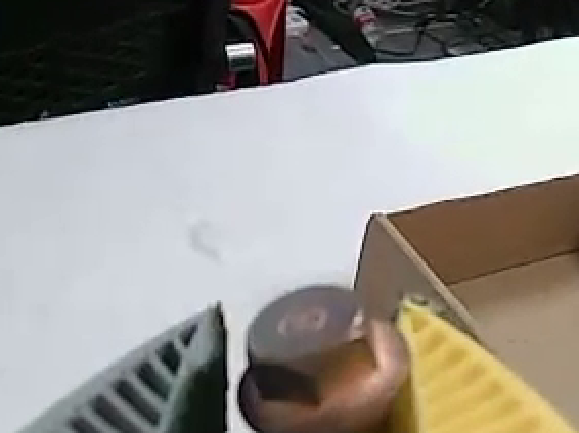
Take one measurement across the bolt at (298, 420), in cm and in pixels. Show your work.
True span: about 1.8 cm
Endpoints: (246, 420), (387, 422)
Apparent span = sqrt((387 - 246)^2 + (422 - 420)^2) = 141 px
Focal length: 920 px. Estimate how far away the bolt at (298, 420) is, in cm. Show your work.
Distance from the camera = focal length * true span / apparent span = 920 * 1.8 / 141 = 11.7 cm
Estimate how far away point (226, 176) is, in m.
0.476
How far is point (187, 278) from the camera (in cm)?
40.5
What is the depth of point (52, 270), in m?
0.401
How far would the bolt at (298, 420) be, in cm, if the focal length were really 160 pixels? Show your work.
Distance from the camera = focal length * true span / apparent span = 160 * 1.8 / 141 = 2.0 cm
